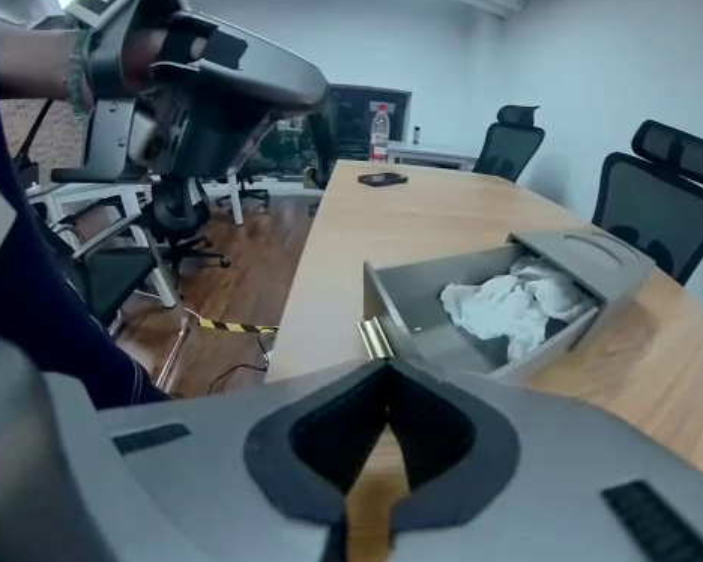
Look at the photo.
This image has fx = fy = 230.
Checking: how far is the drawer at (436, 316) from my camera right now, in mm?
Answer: Around 193 millimeters.
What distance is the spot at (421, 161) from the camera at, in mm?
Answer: 1708 millimeters.
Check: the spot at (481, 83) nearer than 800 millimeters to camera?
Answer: no
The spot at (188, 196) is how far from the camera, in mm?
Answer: Approximately 1147 millimeters.
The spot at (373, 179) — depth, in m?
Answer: Maybe 0.57 meters.
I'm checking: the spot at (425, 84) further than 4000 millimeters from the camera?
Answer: no
